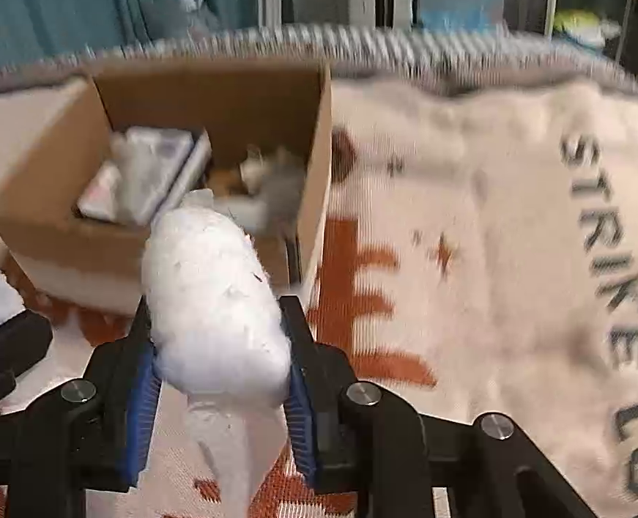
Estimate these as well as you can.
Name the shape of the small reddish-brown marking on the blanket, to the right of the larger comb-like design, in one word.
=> Star
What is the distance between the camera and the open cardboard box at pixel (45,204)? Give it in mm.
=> 308
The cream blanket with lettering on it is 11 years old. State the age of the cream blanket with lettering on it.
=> 11 years
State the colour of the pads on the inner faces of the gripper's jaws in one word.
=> Blue
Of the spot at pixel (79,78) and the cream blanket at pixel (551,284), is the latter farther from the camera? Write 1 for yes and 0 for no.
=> 0
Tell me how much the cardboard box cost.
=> The photo doesn't show what the box cost, so I can't tell.
